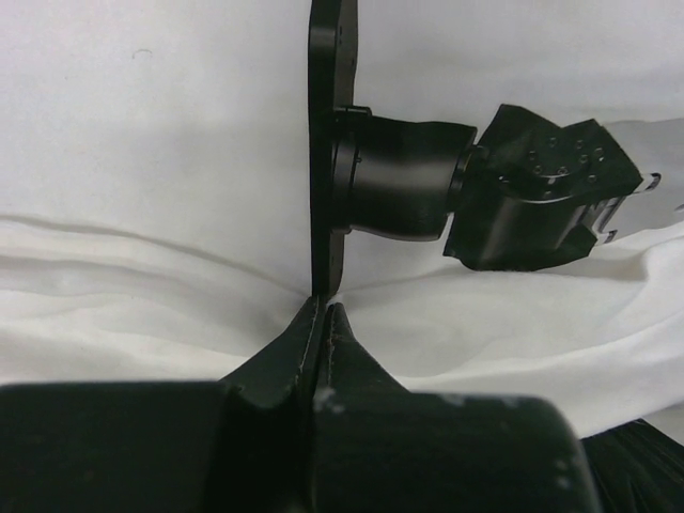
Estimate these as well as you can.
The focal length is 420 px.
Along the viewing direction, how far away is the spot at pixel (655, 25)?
9.5 cm
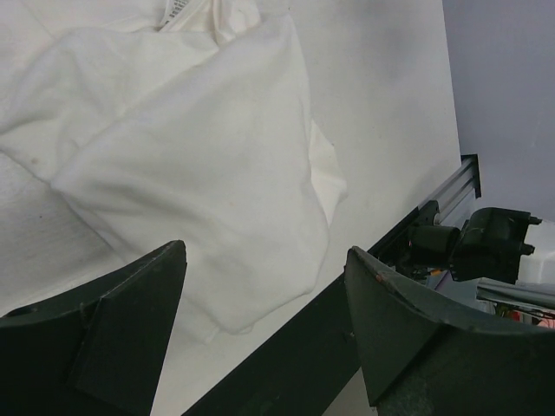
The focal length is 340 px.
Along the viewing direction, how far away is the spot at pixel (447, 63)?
59.3 cm
